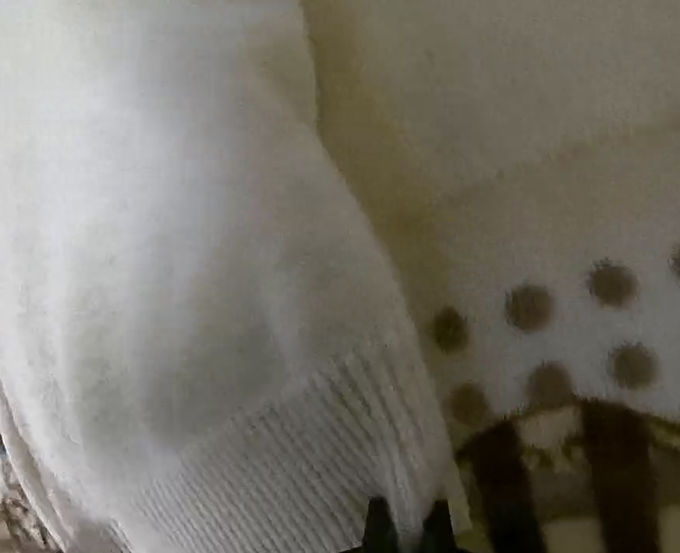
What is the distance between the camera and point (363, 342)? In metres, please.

About 0.119m.

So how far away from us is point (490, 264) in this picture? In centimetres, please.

About 10.8cm.

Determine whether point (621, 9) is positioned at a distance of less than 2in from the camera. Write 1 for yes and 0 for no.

0

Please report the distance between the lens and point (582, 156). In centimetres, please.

About 9.6cm.

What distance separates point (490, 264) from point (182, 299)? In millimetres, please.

About 94mm.

